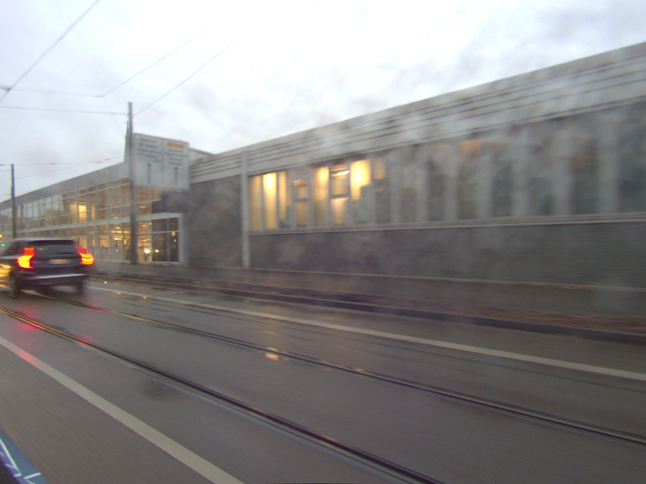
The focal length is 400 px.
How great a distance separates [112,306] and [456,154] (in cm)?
1075

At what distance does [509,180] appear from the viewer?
1187 centimetres

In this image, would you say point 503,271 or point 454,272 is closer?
point 503,271

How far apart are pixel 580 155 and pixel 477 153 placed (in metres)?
2.73

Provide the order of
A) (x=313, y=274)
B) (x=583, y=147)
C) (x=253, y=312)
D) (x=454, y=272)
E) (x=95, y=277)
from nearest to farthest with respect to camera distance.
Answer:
(x=583, y=147) < (x=95, y=277) < (x=454, y=272) < (x=313, y=274) < (x=253, y=312)

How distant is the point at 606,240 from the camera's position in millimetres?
10315

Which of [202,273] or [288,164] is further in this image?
[202,273]

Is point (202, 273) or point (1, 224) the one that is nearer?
point (202, 273)

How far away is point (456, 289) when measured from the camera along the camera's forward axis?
39.7 feet

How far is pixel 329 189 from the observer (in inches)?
640

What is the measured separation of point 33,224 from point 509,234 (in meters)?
47.7

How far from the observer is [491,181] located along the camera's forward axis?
40.0ft

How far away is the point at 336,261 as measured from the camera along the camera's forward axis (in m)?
16.0

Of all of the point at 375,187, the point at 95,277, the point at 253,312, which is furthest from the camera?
the point at 253,312

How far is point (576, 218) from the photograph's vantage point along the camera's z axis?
10.7m

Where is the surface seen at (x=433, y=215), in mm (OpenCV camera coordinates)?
(3673, -870, 13444)

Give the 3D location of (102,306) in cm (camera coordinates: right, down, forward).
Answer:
(-545, 156, 991)

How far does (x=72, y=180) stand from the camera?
34777mm

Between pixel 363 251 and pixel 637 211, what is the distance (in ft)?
26.8

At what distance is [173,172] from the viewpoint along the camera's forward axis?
21354 mm

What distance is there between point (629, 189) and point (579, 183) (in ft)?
3.51

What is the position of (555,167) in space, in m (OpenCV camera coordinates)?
(6.38, -1.97, 11.10)

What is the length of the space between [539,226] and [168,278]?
543 inches
